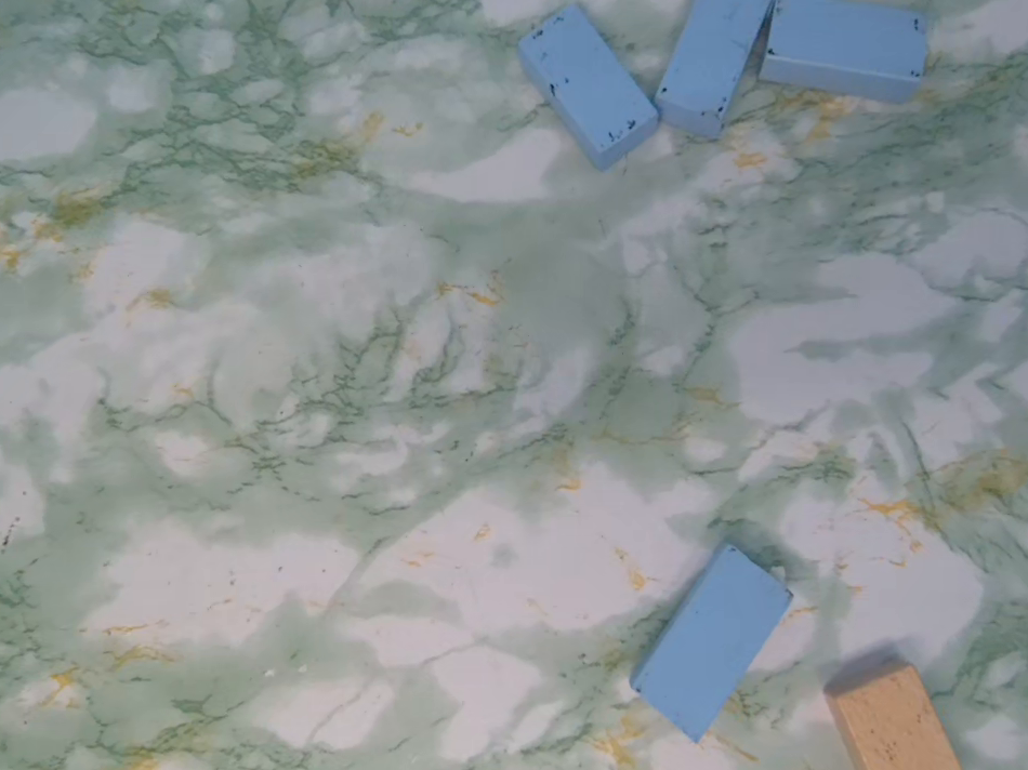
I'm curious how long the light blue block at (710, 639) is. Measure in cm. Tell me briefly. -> It's about 6.0 cm long.
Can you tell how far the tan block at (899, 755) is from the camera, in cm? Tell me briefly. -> It's 24.6 cm away.
